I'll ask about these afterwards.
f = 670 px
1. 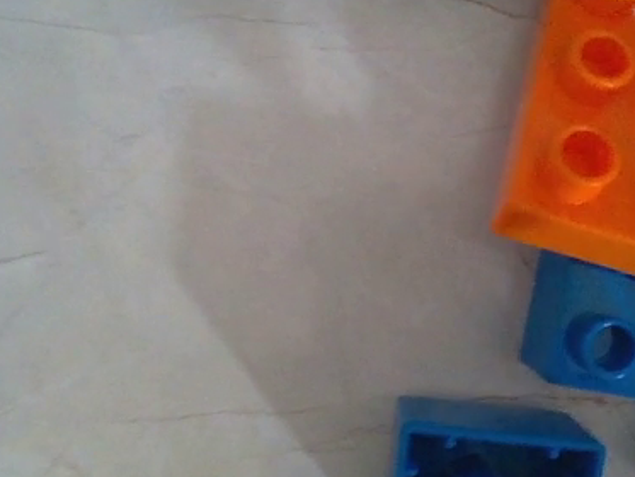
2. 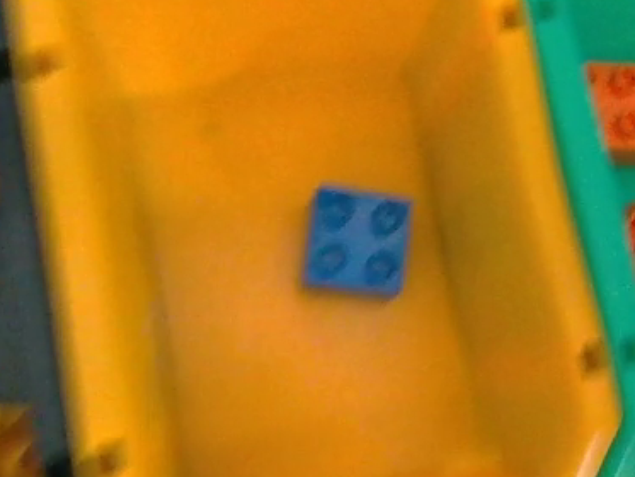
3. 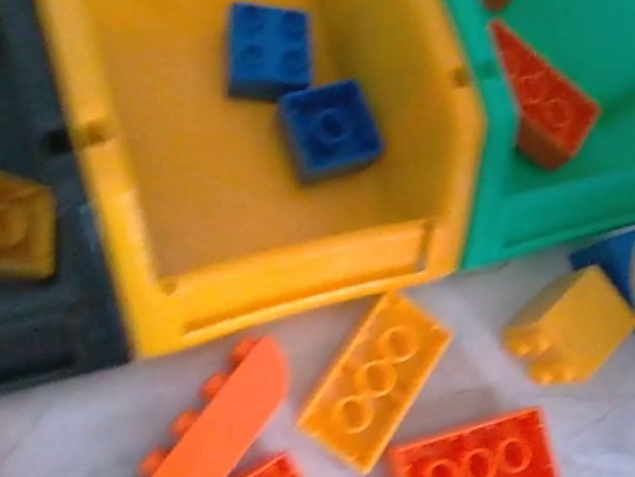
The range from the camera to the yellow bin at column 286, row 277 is 8.9 inches.
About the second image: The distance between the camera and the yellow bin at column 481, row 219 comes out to 7.7 inches.
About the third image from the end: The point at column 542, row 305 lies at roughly 4.5 inches from the camera.
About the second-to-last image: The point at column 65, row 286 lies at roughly 5.8 inches from the camera.
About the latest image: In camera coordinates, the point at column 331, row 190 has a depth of 11.0 inches.
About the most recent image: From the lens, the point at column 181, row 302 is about 8.4 inches away.
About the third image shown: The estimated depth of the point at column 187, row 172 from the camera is 10.5 inches.
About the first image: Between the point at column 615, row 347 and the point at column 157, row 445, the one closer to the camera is the point at column 615, row 347.
